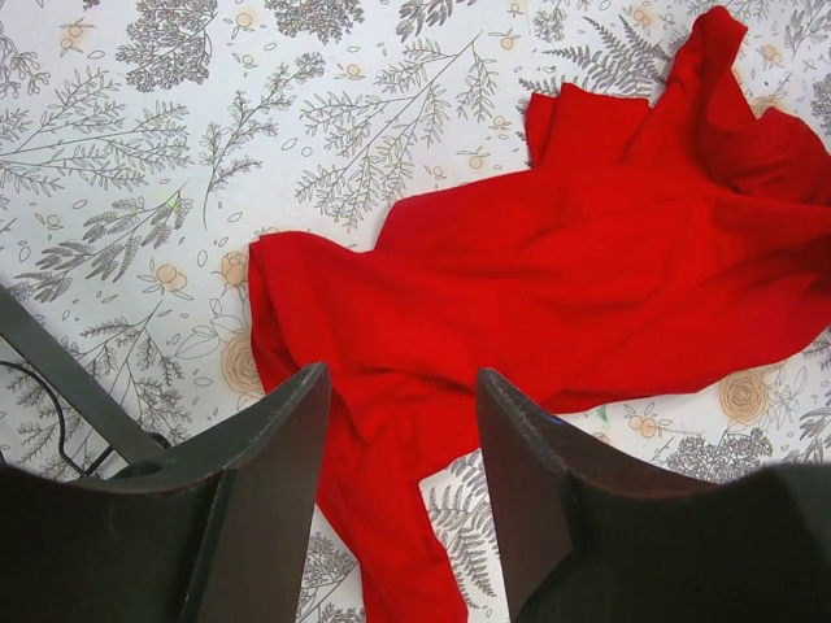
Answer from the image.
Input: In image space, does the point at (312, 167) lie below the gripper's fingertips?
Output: no
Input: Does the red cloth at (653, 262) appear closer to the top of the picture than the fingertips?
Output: yes
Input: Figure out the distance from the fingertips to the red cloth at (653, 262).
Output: roughly 9 in
